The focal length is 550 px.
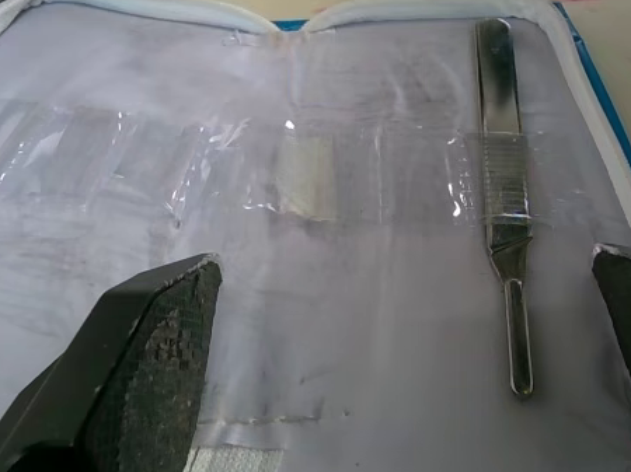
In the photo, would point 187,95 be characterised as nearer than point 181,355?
No

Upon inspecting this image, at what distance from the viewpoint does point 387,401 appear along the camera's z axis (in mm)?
92

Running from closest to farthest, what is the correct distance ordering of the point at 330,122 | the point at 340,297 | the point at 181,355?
the point at 181,355, the point at 340,297, the point at 330,122

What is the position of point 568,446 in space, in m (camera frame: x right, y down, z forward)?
(0.039, 0.033, 0.084)

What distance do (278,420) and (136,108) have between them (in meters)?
0.10

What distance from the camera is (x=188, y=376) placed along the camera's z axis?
0.08 meters

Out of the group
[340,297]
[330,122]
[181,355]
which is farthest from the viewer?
[330,122]

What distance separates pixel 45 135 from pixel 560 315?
133 millimetres

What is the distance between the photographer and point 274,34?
174 mm

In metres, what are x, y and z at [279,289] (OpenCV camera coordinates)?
(-0.007, 0.010, 0.109)

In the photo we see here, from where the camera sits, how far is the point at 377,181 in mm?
126

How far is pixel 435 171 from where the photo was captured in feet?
0.41

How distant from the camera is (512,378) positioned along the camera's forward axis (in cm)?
9.3

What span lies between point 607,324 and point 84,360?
8.6 cm

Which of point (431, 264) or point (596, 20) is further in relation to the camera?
point (596, 20)

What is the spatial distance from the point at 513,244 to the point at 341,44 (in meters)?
0.09

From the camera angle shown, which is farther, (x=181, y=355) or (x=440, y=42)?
(x=440, y=42)

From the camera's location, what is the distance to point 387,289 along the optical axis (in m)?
0.11

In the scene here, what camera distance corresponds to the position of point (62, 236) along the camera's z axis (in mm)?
124

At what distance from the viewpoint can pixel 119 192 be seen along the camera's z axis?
132 mm

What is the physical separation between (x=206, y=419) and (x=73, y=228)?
2.25 inches

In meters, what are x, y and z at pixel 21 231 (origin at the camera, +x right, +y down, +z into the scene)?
(-0.065, -0.001, 0.126)
